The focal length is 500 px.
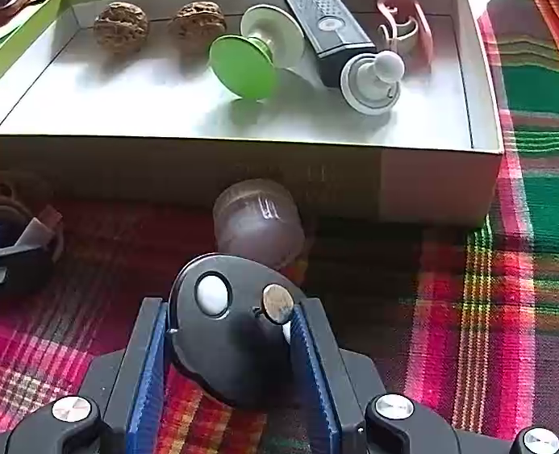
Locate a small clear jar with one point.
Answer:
(259, 221)

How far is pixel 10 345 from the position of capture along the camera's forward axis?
6.16 inches

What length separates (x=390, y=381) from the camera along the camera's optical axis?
0.136 meters

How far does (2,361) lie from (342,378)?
128 mm

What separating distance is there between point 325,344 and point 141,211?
0.112 m

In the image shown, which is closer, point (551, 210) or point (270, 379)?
point (270, 379)

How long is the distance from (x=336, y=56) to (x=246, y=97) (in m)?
0.046

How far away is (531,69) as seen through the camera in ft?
0.697

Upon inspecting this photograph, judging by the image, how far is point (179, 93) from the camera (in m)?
0.232

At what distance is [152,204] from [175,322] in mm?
84

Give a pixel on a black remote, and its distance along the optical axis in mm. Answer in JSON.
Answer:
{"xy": [326, 27], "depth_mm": 211}

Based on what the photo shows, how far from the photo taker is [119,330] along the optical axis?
0.157m

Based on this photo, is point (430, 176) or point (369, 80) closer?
point (430, 176)

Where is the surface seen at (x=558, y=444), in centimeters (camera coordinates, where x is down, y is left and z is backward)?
(3.7, -4.8, -6.9)

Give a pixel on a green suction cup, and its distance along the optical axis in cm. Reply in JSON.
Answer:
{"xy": [245, 63], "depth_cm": 20.2}

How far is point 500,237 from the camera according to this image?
6.20 inches

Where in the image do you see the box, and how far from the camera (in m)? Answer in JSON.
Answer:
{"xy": [229, 173], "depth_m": 0.164}

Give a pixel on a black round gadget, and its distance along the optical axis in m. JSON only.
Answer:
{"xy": [229, 351], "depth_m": 0.116}

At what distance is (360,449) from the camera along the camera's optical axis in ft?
0.247

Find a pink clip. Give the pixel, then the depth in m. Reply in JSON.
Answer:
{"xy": [403, 15], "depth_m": 0.225}

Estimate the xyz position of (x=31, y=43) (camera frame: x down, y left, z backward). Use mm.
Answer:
(-108, 145, -253)

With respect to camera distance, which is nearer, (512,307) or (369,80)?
(512,307)

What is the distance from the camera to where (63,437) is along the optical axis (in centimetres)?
7.0
